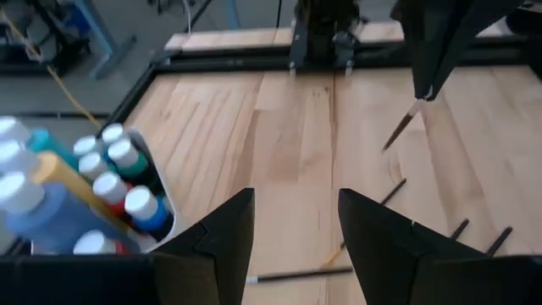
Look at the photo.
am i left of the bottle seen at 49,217 No.
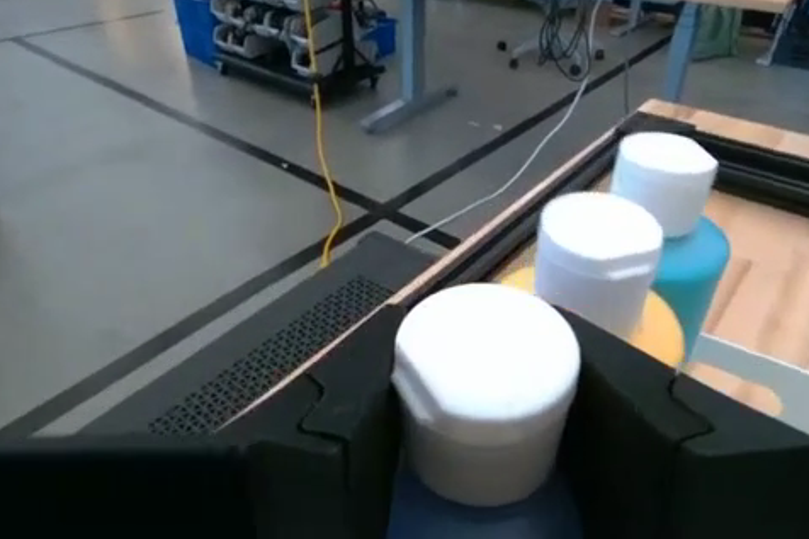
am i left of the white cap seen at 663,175 Yes.
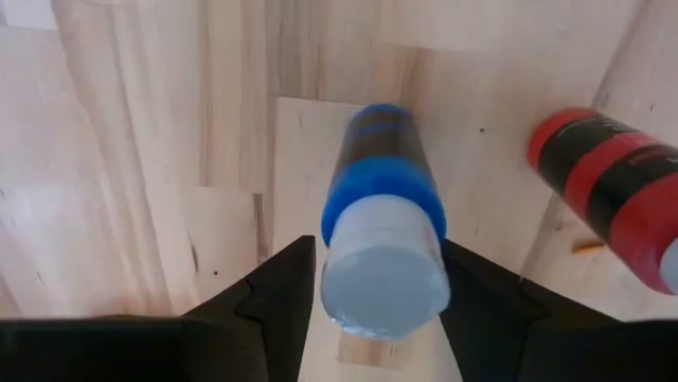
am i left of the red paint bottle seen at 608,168 Yes.
